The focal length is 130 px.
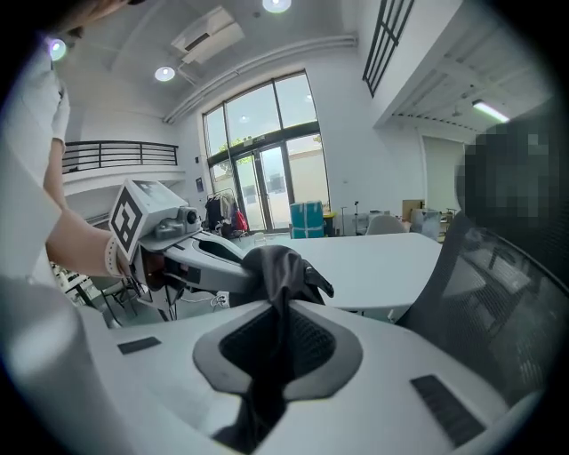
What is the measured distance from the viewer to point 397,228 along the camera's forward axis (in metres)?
1.02

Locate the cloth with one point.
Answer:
(280,267)

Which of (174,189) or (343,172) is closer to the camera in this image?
(343,172)

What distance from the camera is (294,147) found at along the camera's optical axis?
2890 millimetres

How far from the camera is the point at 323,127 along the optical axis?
2.41 metres

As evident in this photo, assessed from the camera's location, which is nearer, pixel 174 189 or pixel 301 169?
pixel 301 169

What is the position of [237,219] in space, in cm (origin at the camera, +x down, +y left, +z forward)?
(-37.4, 132.8, 364.2)

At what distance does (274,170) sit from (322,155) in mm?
1216

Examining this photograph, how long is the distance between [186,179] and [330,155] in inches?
173.15

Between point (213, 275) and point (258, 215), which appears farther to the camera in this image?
point (258, 215)

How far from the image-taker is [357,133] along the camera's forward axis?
221.1cm

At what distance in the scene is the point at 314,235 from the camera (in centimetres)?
225.6

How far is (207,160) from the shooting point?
3.55 m

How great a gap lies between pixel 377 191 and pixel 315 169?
146.9cm

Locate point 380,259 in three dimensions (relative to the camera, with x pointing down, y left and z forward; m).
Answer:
(0.114, -0.409, 0.501)

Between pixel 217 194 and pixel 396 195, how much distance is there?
4.56m

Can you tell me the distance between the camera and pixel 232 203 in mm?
3566

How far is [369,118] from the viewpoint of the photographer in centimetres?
200.7
